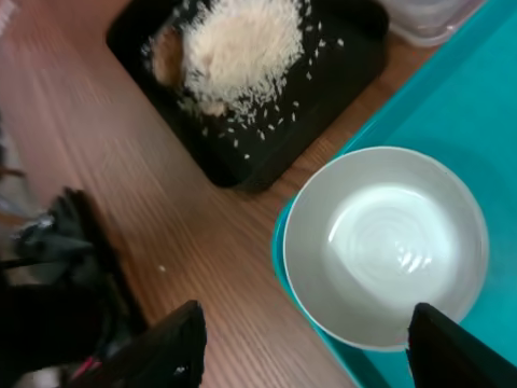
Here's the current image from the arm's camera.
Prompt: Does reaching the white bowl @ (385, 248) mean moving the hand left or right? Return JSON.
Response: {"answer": "right"}

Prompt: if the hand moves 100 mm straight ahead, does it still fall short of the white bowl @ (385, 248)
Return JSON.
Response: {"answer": true}

